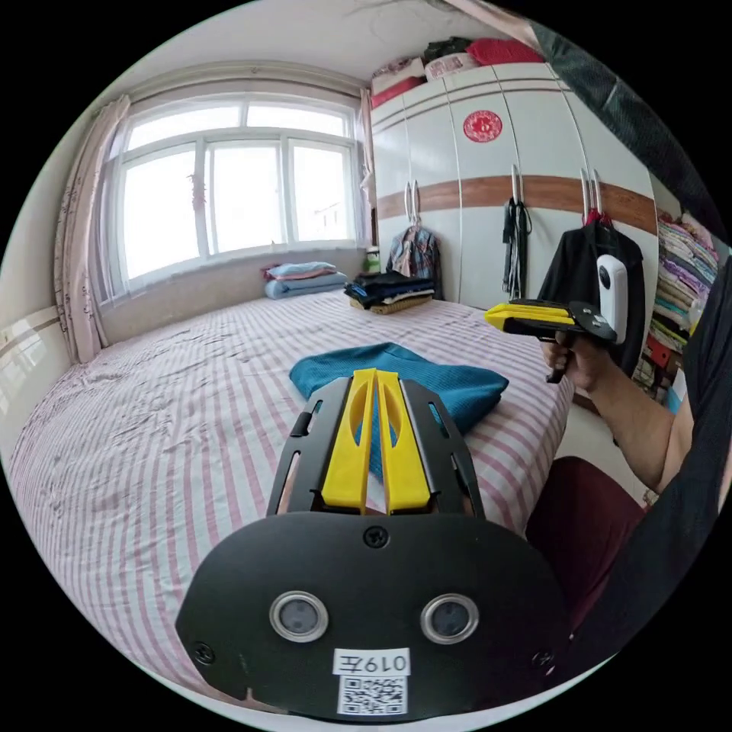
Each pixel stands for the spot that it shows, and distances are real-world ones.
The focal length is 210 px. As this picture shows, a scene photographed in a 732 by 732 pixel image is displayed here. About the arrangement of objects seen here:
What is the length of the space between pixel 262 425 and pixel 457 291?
185.6cm

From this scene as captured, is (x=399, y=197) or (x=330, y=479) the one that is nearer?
(x=330, y=479)

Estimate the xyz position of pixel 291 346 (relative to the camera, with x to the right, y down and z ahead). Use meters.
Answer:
(-0.267, -0.086, 0.690)

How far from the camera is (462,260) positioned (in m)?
1.560

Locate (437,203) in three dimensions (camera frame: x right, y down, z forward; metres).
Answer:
(0.593, -1.502, 1.503)

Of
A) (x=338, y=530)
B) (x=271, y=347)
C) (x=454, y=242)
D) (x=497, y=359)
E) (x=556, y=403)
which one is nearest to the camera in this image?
(x=338, y=530)

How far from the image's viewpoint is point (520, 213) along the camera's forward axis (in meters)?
1.011

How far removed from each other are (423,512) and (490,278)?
183.7 cm

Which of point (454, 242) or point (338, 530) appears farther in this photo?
point (454, 242)

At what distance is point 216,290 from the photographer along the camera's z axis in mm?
1583

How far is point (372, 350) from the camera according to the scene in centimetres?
54.1

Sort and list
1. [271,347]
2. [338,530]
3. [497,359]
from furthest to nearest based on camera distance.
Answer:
1. [271,347]
2. [497,359]
3. [338,530]

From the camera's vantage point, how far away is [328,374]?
0.439 meters

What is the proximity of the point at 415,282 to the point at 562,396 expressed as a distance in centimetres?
81.9

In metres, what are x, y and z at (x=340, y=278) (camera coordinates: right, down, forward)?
(-0.270, -0.831, 1.792)

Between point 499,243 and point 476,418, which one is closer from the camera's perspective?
point 476,418

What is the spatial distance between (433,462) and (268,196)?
295.7 centimetres

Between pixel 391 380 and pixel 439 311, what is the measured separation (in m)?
0.918

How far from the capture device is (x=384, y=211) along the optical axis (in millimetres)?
1995

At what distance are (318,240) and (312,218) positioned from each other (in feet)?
1.197

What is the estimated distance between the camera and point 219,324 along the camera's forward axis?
1068 millimetres

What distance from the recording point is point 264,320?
3.362 feet

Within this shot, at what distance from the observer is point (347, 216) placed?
2.458 meters
